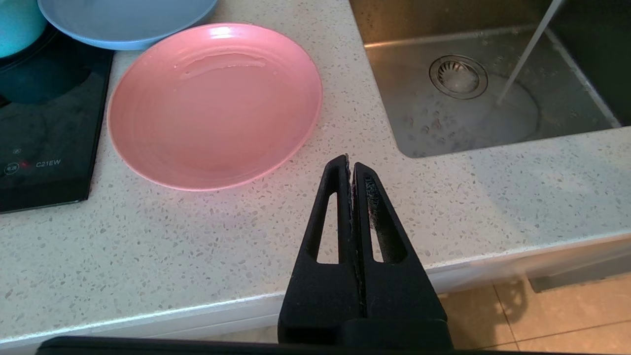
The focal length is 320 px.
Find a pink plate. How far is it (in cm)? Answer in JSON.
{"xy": [213, 110], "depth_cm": 33.8}
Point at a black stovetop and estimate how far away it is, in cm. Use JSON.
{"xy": [55, 74], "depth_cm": 35.1}
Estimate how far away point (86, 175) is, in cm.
29.3
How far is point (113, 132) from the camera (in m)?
0.291
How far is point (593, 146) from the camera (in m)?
0.295
